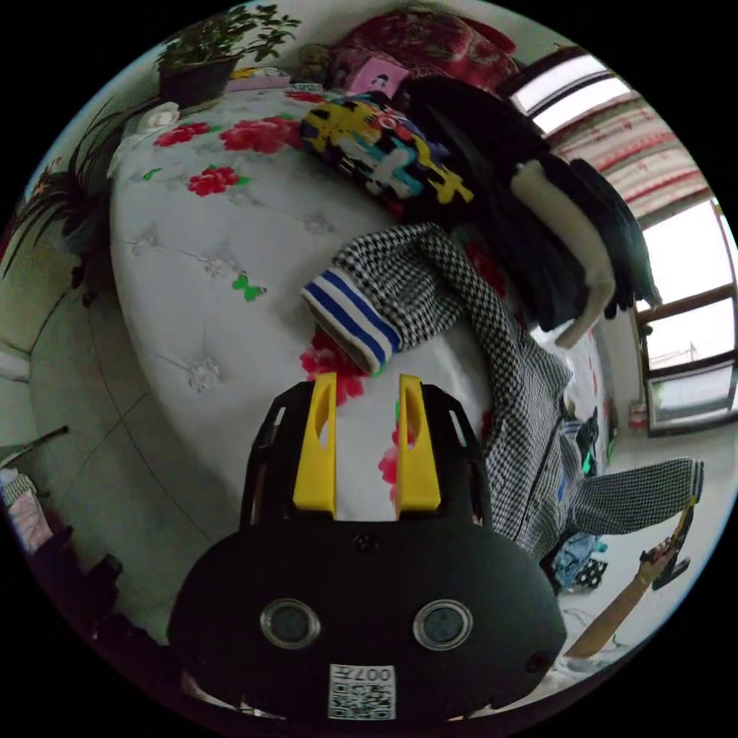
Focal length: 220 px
What's the distance from my viewpoint to the point at [307, 314] (millimeters)? Leave out the unit. -> 364
What's the distance from my viewpoint to the point at [517, 483] (millimeters)? Leave out the unit. -> 448
What's the distance from my viewpoint to the point at [377, 384] (millimeters)? Leave out the unit. -> 382
What's the distance from my viewpoint to the point at [420, 264] (millimeters)? Leave out the unit. -> 419
What's the distance from my viewpoint to the point at [516, 399] (millimeters)? Leave out the unit. -> 451
What's the distance from my viewpoint to the point at [383, 471] (millimeters)? Leave out the unit. -> 357
Looking at this photo, what's the depth of the point at [183, 339] (millimeters)? Leave out the unit. -> 274
